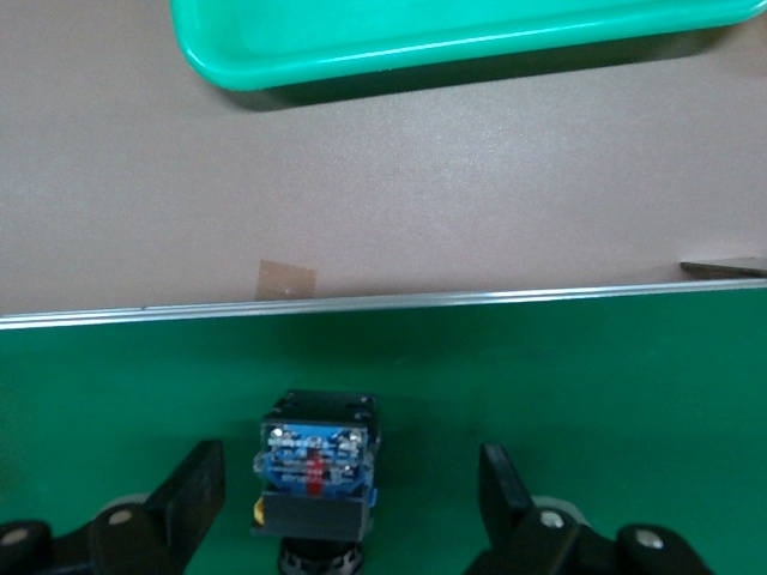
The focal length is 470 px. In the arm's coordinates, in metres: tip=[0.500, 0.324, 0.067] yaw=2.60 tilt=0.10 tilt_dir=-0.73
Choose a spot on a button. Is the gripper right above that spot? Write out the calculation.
Button: pixel (314, 466)
Spot straight below the gripper: (356, 458)
Error right in the picture ≈ -0.010 m
Error up in the picture ≈ 0.008 m
Picture right, in the arm's axes = (cos(yaw), sin(yaw)) = (cos(2.60), sin(2.60)) = (-0.857, 0.516)
Picture up, in the arm's axes = (-sin(yaw), cos(yaw)) = (-0.516, -0.857)
Move = error right · picture right + error up · picture up = -0.010 · (-0.857, 0.516) + 0.008 · (-0.516, -0.857) = (0.004, -0.012) m
Goal = tip + move = (0.500, 0.324) + (0.004, -0.012) = (0.504, 0.312) m
Length of the move = √(0.004² + (-0.012)²) = 0.013 m
Lined up (within 0.02 m)? 0.013 < 0.02, so yes
